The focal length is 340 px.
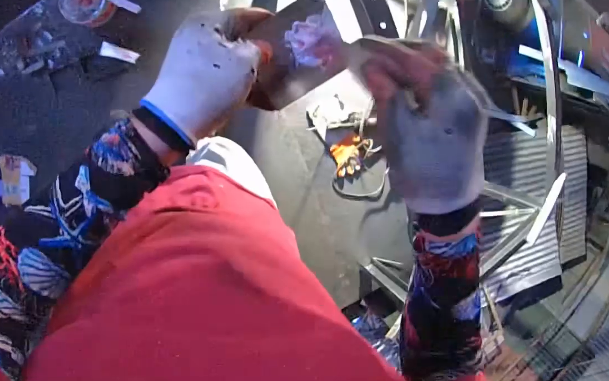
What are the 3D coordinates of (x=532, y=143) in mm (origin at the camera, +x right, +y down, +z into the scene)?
(2335, -497, 2848)

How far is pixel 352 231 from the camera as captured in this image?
179.0cm

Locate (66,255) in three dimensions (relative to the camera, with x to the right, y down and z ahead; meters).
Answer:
(-0.186, 0.051, 0.219)

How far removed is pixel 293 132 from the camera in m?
1.465

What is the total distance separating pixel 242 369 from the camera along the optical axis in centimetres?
18.2

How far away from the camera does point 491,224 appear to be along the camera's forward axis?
1.917m

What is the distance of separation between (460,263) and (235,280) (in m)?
0.192

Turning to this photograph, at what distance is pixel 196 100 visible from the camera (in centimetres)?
23.7

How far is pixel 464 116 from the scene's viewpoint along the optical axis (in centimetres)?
20.6

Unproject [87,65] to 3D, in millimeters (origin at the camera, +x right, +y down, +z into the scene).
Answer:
(-792, -502, 1047)

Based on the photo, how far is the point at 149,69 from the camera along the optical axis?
4.018ft

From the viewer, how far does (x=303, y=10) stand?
0.308 m

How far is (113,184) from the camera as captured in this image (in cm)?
24.0
